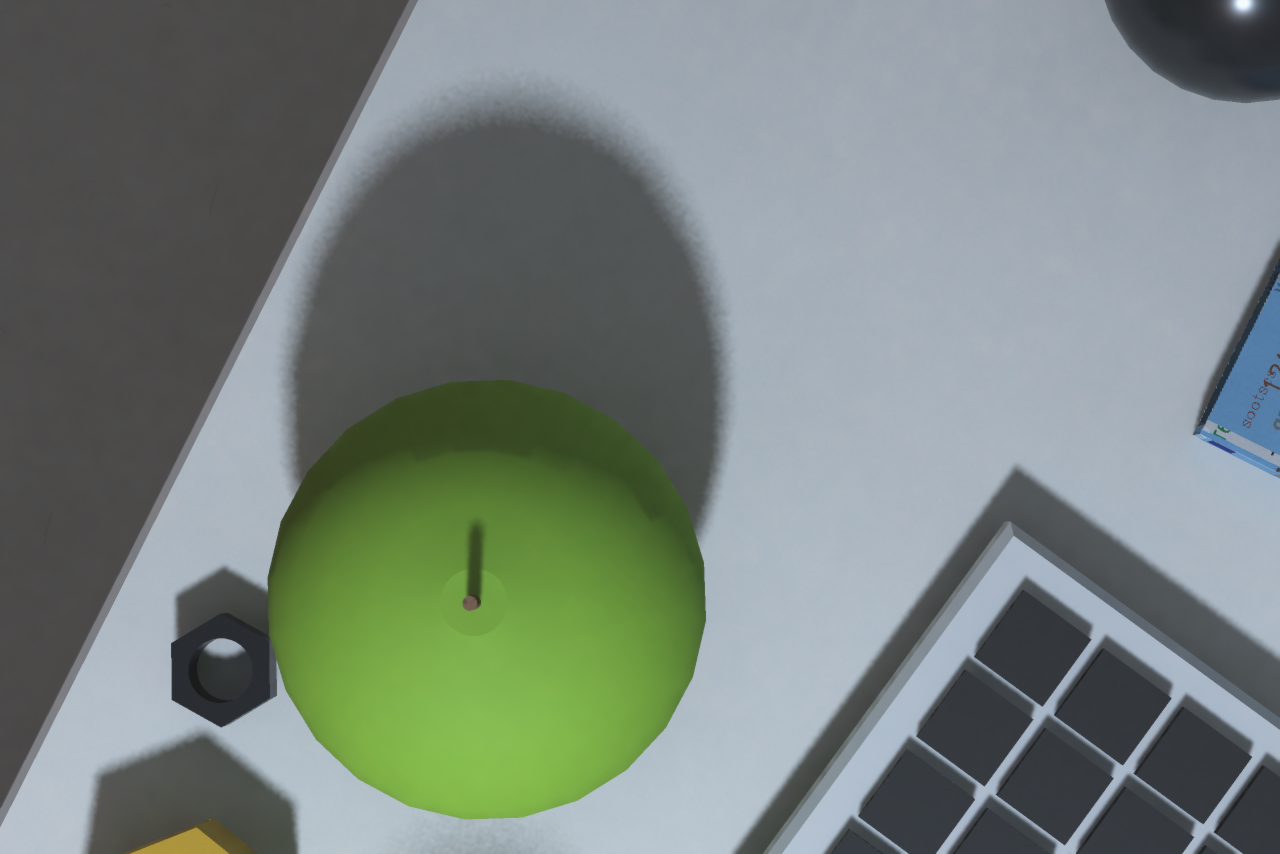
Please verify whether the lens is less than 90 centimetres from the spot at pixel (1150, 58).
Yes.
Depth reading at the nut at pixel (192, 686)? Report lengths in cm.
57.1 centimetres.
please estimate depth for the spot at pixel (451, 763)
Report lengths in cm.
51.4 centimetres.
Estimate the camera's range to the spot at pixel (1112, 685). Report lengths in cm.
56.1 centimetres.
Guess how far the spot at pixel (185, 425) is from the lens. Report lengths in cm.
134.9 centimetres.
